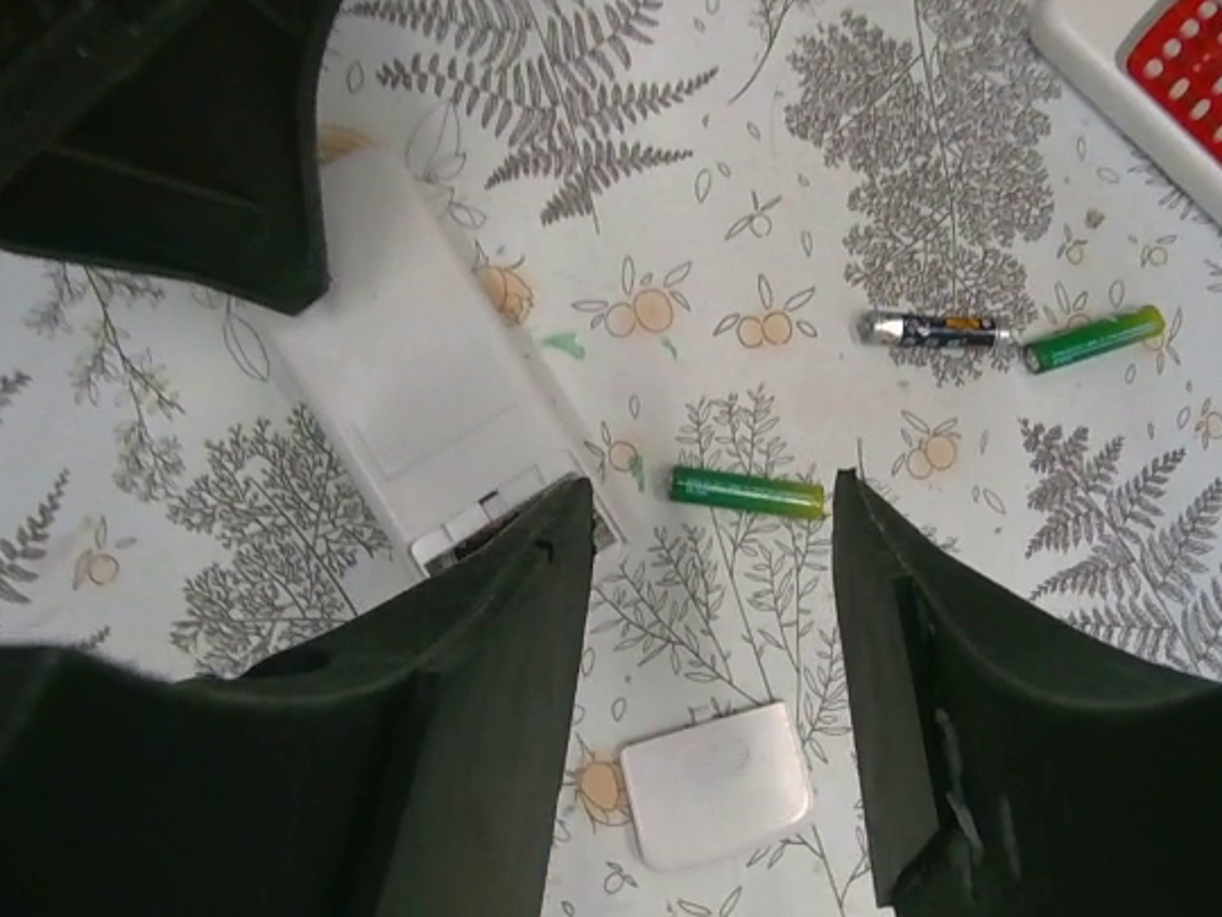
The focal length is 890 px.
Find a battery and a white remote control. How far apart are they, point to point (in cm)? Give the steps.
Battery: at (1109, 333), depth ≈ 26.6 cm
White remote control: at (1143, 39), depth ≈ 27.2 cm
Offset across the image ≈ 9.2 cm
Depth offset = 27.2 - 26.6 = 0.6 cm
Distance = √(offset across the image² + depth offset²) = √(9.2² + 0.6²) = 9.2 cm
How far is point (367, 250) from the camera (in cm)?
23.3
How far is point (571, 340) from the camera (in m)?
0.255
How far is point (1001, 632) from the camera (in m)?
0.083
